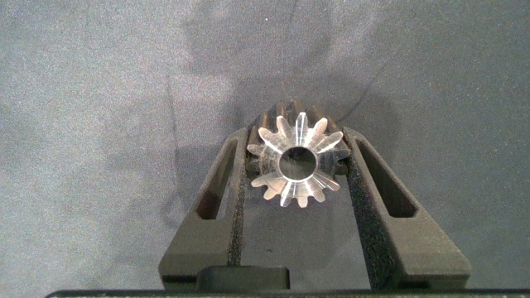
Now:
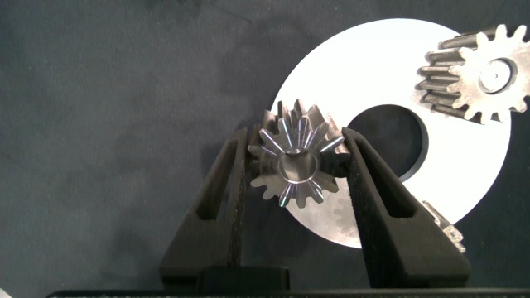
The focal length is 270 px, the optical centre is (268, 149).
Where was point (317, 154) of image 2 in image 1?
moved
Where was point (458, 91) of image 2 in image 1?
out of view
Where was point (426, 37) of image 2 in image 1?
out of view
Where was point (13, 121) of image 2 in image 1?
out of view
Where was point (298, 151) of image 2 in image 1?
moved
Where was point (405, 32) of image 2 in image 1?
out of view
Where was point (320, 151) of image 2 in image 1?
moved
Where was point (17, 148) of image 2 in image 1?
out of view
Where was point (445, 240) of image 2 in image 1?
on the gripper
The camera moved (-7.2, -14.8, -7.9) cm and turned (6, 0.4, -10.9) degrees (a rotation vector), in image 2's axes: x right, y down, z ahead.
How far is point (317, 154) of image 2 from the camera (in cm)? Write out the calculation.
Match in image 1: it moved, so can't triangulate
Depth by eye ≈ 10.6 cm
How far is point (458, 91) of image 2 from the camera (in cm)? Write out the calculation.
Match in image 1: out of view, so can't triangulate
Depth by eye ≈ 11.9 cm
